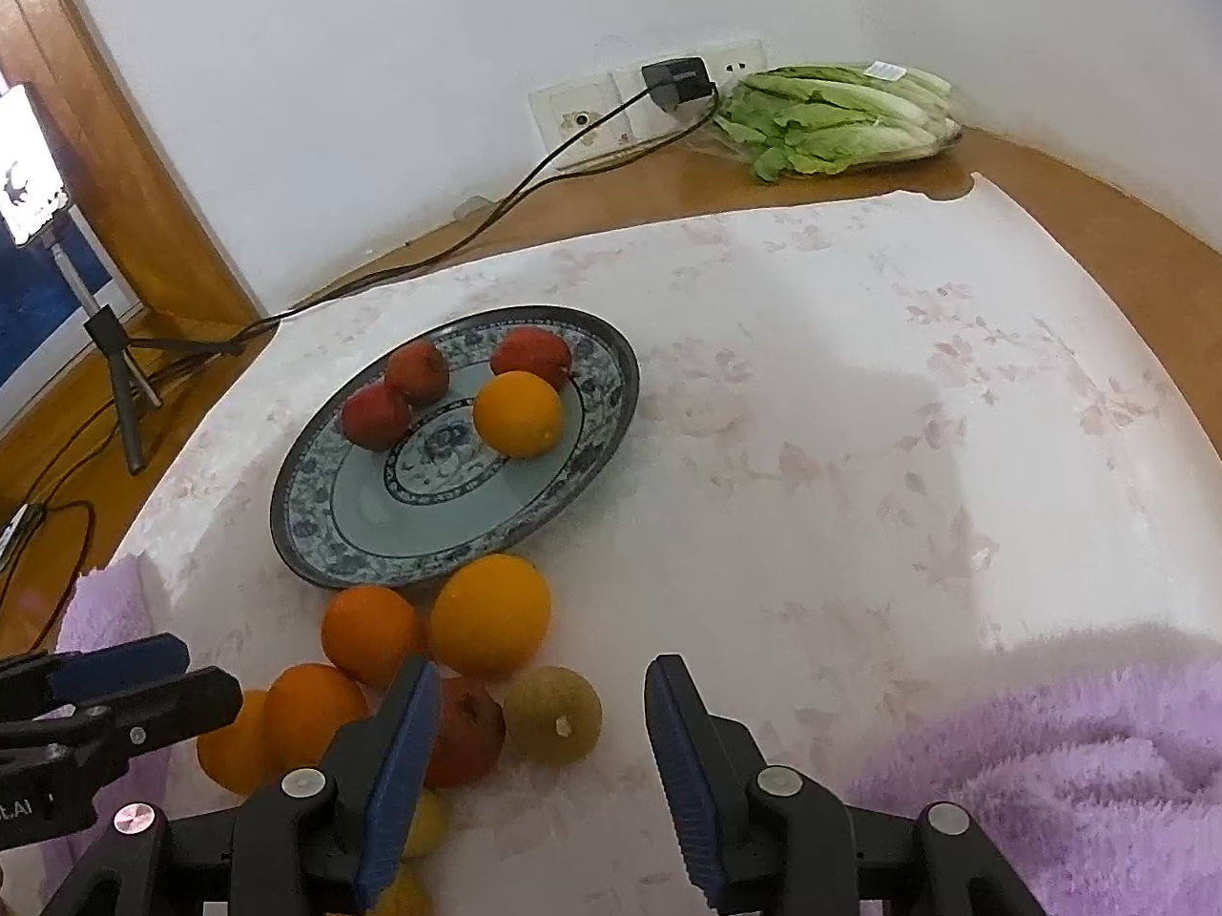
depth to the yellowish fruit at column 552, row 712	14.6 centimeters
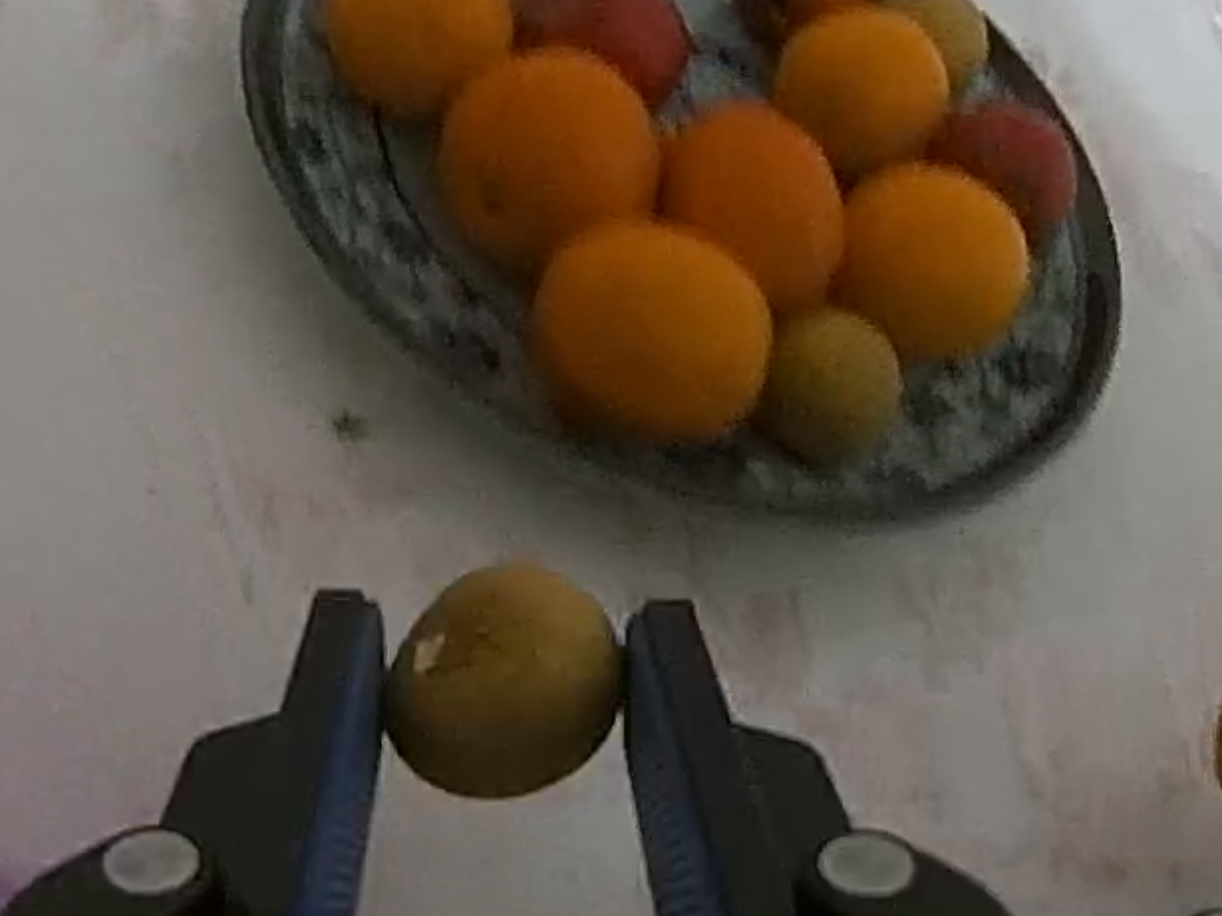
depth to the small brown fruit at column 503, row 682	11.1 centimeters
